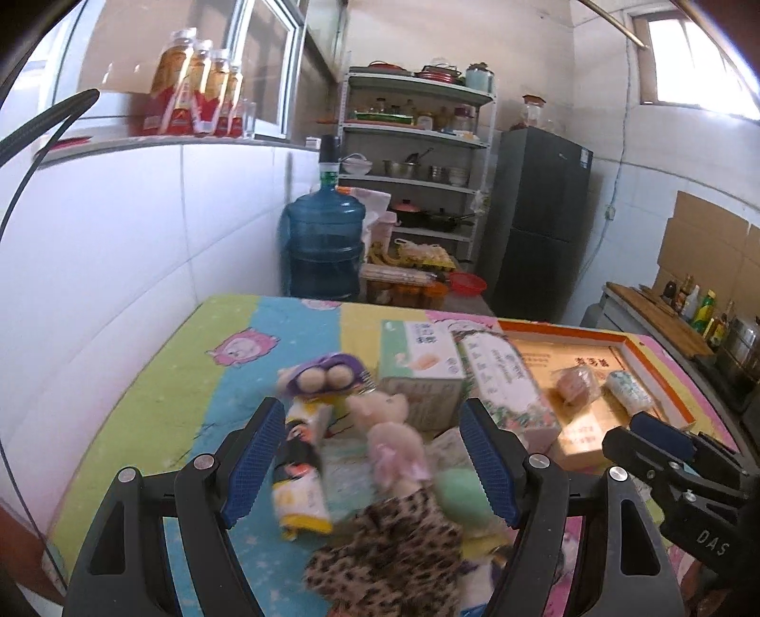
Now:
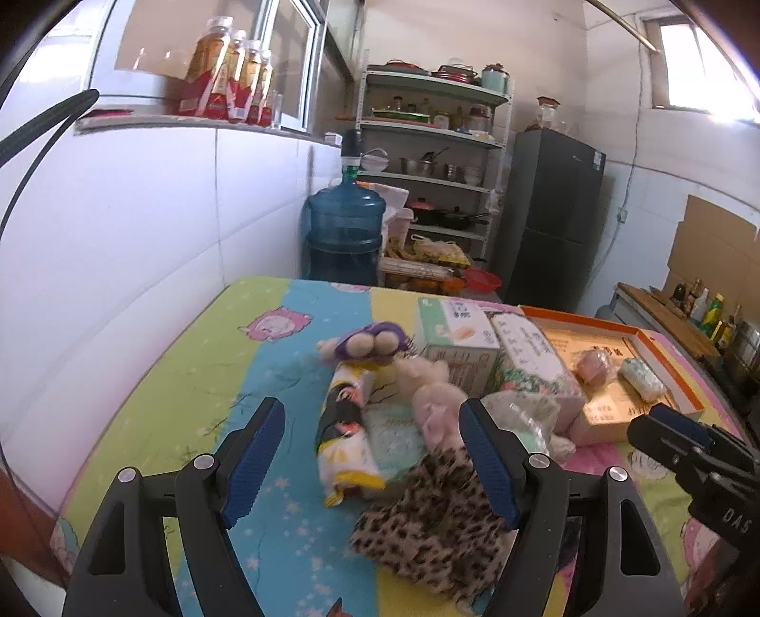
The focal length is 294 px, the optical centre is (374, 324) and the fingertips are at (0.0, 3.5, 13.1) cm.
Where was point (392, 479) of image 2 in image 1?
[342, 520]
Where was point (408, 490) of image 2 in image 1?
[356, 534]
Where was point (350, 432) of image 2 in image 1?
[300, 474]
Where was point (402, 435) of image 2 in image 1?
[356, 473]
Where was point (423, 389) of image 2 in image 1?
[376, 428]
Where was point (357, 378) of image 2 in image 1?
[310, 414]
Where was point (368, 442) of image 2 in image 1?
[319, 482]
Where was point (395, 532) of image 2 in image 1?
[343, 573]
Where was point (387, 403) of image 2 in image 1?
[344, 437]
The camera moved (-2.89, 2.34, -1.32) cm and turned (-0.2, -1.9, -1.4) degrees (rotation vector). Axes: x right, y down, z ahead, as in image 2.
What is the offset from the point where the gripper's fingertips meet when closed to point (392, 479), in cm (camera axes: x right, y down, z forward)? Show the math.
In image 1: (342, 520)
Lens distortion: too large to triangulate
Estimated depth ≈ 16.9 cm
Right of the camera ≈ 1.1 cm
Down from the camera ≈ 9.9 cm
Offset = (right, down, depth) − fingertips = (1.1, 9.9, 16.9) − (0.0, 3.5, 13.1) = (1.1, 6.4, 3.8) cm
Is that point where the fingertips would close? no
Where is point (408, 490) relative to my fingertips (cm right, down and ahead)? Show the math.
In image 1: (356, 534)
Lens distortion: too large to triangulate
Estimated depth ≈ 15.3 cm
Right of the camera ≈ 2.0 cm
Down from the camera ≈ 9.8 cm
Offset = (right, down, depth) − fingertips = (2.0, 9.8, 15.3) − (0.0, 3.5, 13.1) = (2.0, 6.3, 2.2) cm
Is that point where the fingertips would close? no
